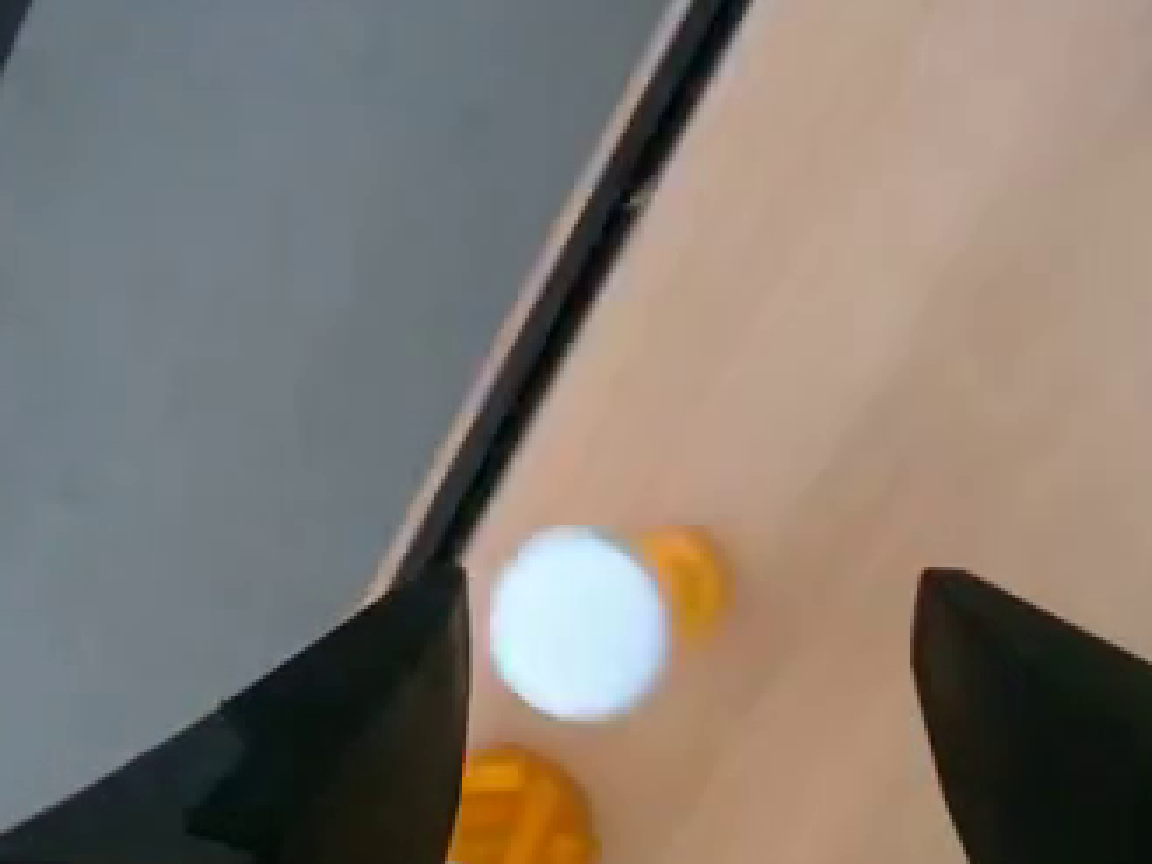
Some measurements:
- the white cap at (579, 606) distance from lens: 157 mm
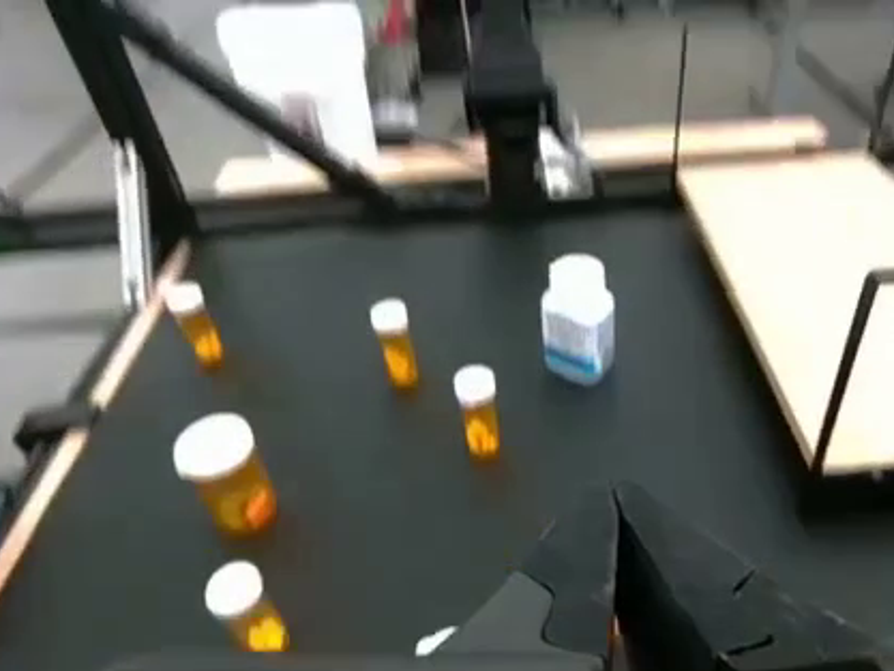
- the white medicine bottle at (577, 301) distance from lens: 496 mm
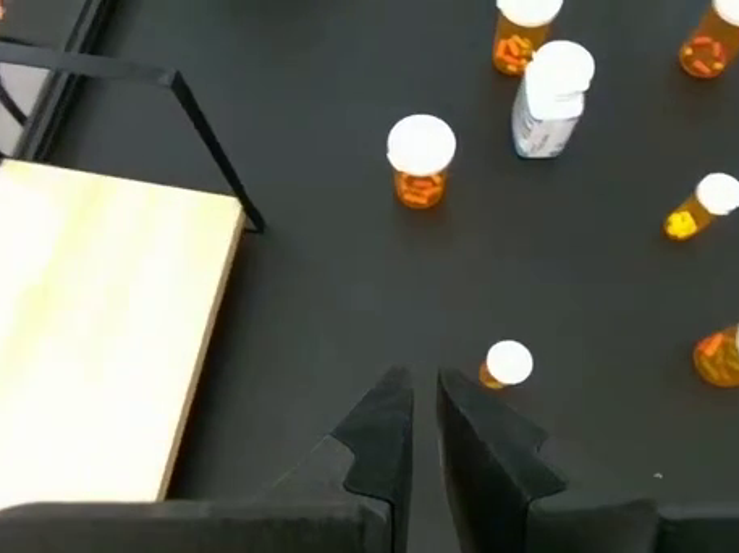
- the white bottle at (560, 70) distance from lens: 354 mm
